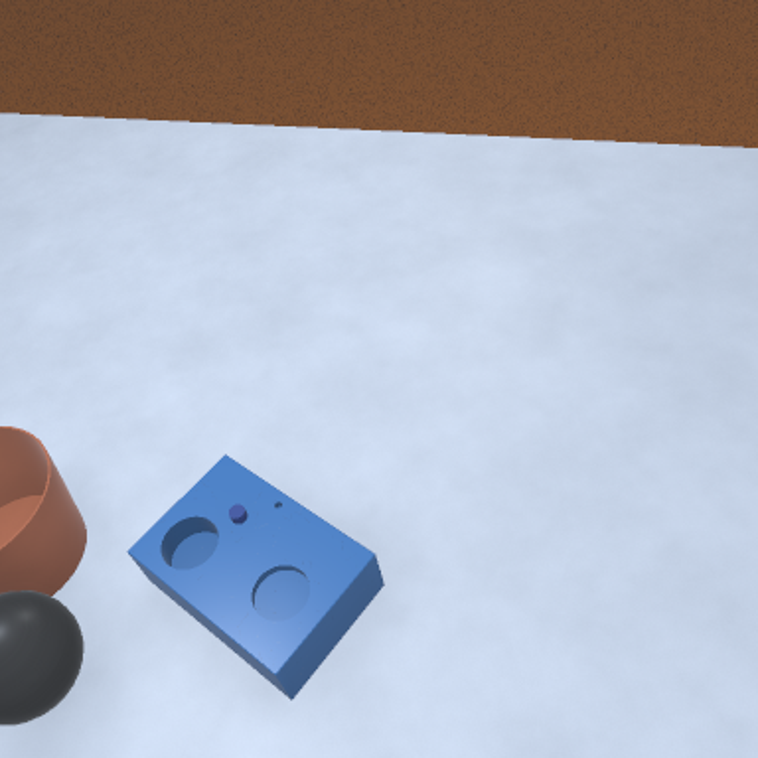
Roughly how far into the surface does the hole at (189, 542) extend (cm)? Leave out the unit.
1.8
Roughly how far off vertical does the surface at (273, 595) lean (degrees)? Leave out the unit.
90
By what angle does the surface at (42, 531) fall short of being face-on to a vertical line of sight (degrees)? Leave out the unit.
83
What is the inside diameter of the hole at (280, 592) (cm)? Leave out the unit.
3.1
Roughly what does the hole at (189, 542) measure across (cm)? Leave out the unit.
3.3
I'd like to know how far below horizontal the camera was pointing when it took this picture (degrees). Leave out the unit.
49
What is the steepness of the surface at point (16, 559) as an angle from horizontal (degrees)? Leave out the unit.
83
